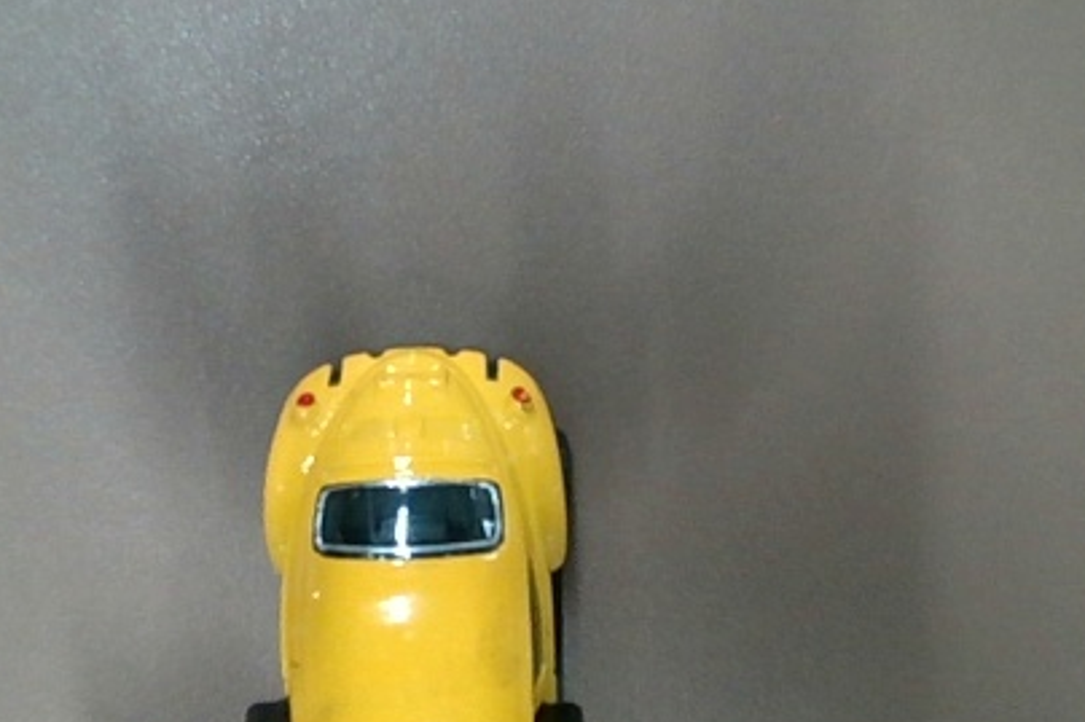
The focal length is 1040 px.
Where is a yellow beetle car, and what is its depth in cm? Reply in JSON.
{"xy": [417, 519], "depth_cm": 14.1}
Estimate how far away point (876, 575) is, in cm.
18.4
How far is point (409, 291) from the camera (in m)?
0.170
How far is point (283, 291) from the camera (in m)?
0.169
